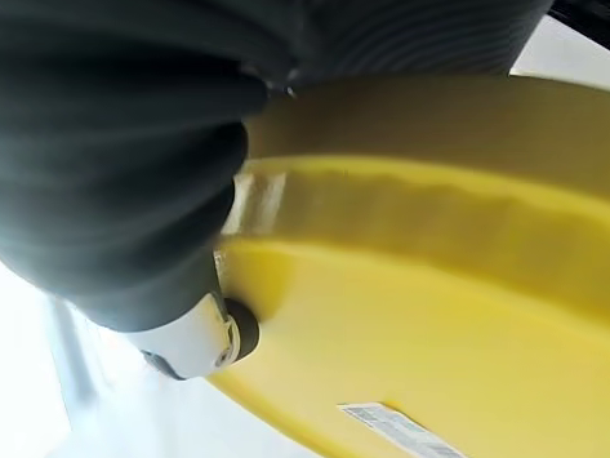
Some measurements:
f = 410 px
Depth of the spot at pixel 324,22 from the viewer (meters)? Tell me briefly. Maybe 0.079m.
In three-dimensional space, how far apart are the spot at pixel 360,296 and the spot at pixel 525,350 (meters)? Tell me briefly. Best guess: 0.040m.
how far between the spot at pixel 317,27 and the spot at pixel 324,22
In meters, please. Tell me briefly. Estimated: 0.004m.
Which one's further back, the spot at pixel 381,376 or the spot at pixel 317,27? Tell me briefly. The spot at pixel 381,376 is deeper.
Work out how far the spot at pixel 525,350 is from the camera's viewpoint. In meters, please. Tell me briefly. About 0.089m.
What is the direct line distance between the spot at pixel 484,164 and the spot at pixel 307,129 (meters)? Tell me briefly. They're about 0.036m apart.
